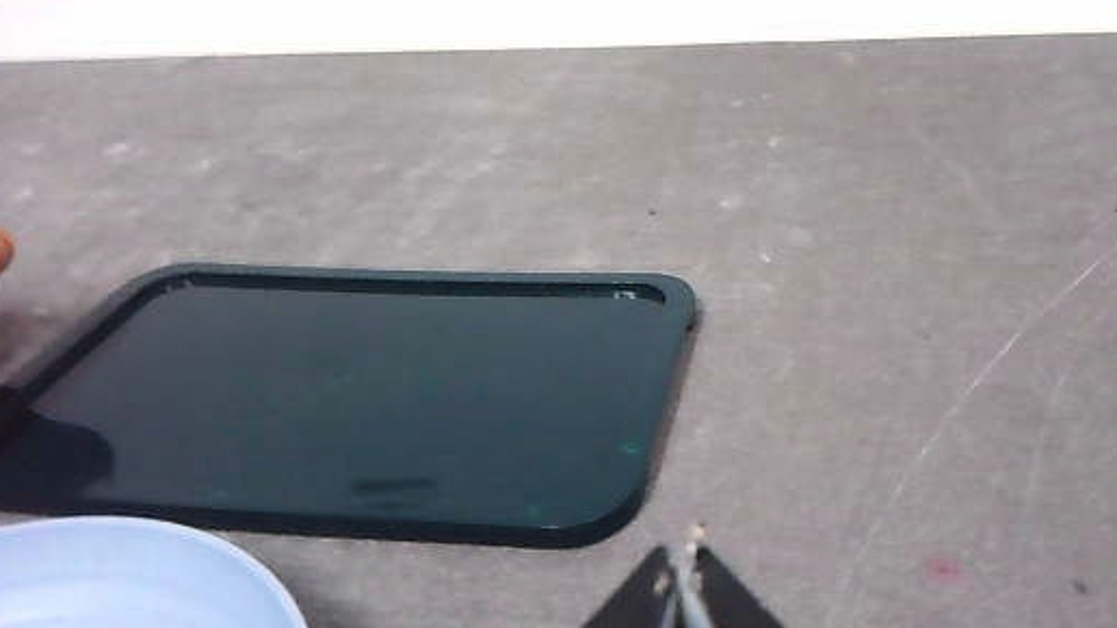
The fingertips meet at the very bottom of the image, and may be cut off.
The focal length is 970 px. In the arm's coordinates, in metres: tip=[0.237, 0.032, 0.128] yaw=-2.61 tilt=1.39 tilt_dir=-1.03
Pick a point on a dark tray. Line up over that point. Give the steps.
Dark tray: pixel (360, 399)
Where the gripper would land: below the picture
Error right in the picture ~ -0.126 m
Error up in the picture ~ 0.219 m
Picture right, in the arm's axes = (cos(yaw), sin(yaw)) = (cos(-2.61), sin(-2.61)) = (-0.862, -0.507)
Picture up, in the arm's axes = (-sin(yaw), cos(yaw)) = (0.507, -0.862)
Move = error right * picture right + error up * picture up = -0.126 * (-0.862, -0.507) + 0.219 * (0.507, -0.862) = (0.220, -0.125) m
New position = tip + move = (0.237, 0.032) + (0.220, -0.125) = (0.457, -0.093) m
Distance to move = sqrt(0.220**2 + (-0.125)**2) = 0.253 m
Lined up to begin with (within 0.02 m)? 0.253 >= 0.02, so no
